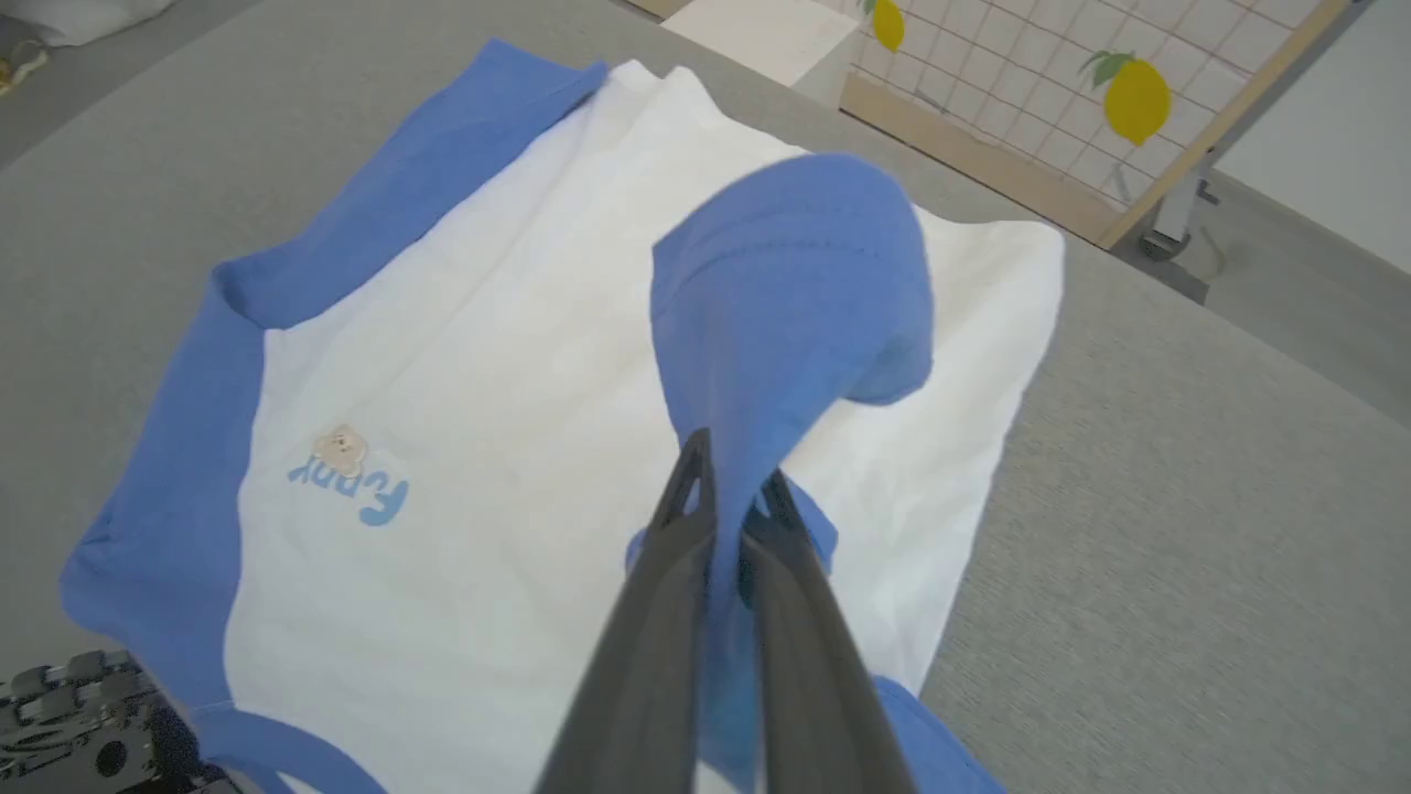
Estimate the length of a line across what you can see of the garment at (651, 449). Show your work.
Actual span ≈ 39.7 cm
Edge pixels: (160, 390), (988, 490)
Apparent span = √((988 - 160)² + (490 - 390)²) = 834 px
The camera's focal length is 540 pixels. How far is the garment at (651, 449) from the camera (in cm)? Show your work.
Distance = focal length × actual span / apparent span = 540 × 39.7 / 834 = 25.7 cm
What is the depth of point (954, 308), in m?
0.28
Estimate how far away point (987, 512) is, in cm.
24.5
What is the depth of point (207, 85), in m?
0.37
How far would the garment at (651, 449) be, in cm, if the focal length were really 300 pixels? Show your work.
Distance = focal length × actual span / apparent span = 300 × 39.7 / 834 = 14.3 cm
